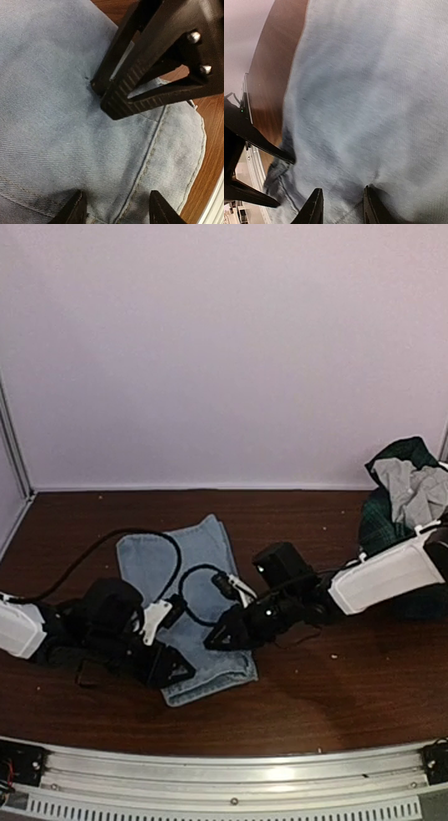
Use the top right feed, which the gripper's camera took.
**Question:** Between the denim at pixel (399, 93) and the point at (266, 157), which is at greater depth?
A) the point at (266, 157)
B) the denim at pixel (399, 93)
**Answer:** A

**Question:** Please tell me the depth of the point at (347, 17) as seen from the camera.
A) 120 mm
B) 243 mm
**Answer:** A

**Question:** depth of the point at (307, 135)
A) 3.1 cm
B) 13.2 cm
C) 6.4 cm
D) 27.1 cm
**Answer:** B

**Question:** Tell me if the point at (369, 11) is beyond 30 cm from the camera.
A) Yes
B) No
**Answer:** B

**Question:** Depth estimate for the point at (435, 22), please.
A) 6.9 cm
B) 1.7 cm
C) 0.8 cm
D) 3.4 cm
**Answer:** A

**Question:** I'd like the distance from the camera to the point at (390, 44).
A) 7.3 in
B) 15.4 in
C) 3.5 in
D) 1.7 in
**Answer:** C

